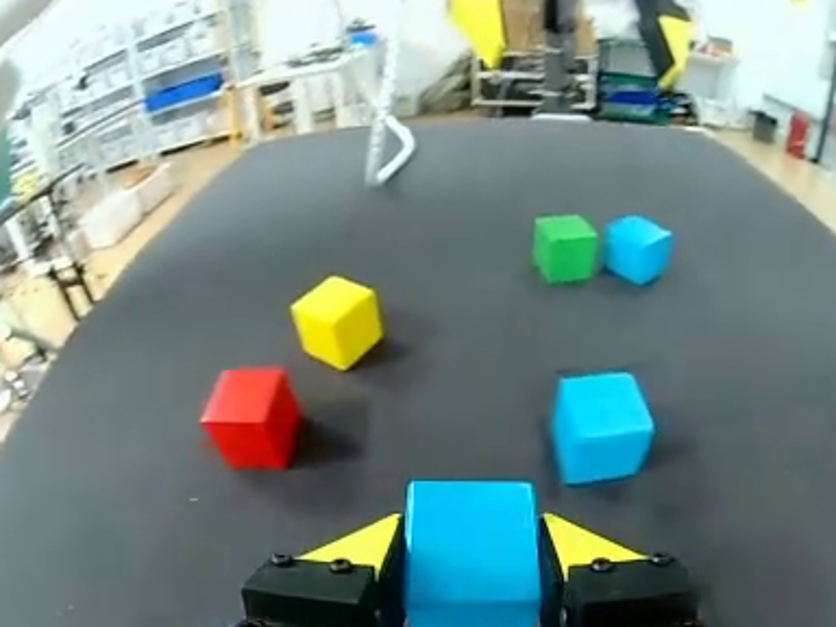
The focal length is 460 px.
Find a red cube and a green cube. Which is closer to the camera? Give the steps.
Red cube: pixel (249, 419), depth ~ 15.6 cm
Green cube: pixel (564, 240), depth ~ 26.0 cm
Compare the depths: 15.6 < 26.0
Closer: red cube
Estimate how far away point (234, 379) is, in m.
0.17
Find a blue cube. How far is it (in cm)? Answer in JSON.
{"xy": [471, 532], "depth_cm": 9.4}
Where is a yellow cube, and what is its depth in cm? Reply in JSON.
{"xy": [336, 316], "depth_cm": 20.2}
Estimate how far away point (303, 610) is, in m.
0.06
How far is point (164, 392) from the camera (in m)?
0.20
